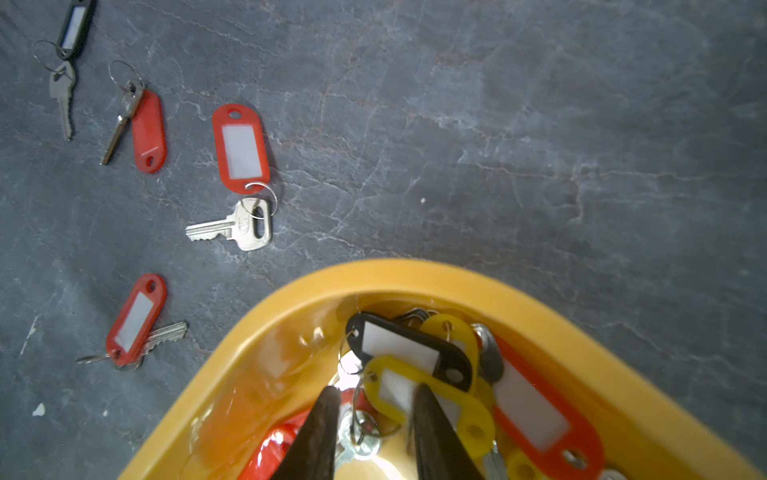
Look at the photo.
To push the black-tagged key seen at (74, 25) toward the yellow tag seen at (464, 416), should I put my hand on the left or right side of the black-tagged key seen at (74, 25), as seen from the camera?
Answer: left
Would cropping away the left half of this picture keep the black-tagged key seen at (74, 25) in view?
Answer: no
